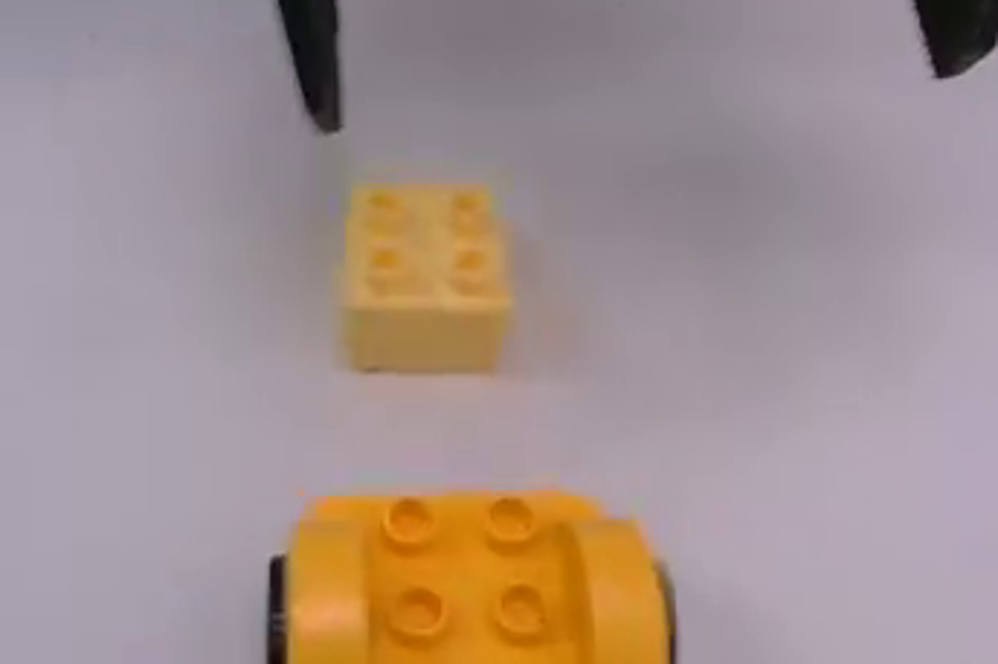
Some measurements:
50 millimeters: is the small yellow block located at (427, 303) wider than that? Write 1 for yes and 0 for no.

0

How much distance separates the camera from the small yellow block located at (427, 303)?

roughly 21.5 centimeters

